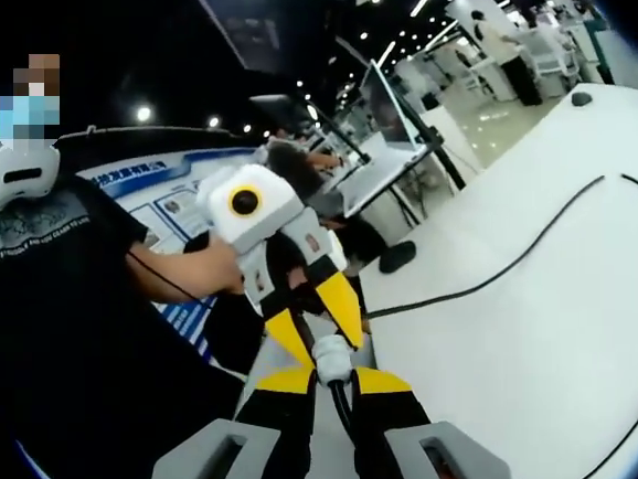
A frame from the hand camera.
Give an estimate of the distance between the point at (383, 126) and the point at (359, 351). Answer in feet. Answer in JSON. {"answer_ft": 2.2}
quick check: the point at (359, 351) or the point at (475, 135) closer to cam? Answer in JSON. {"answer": "point at (359, 351)"}
0.3 feet — is the point at (314, 242) closer than that to the camera? Answer in JSON. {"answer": false}
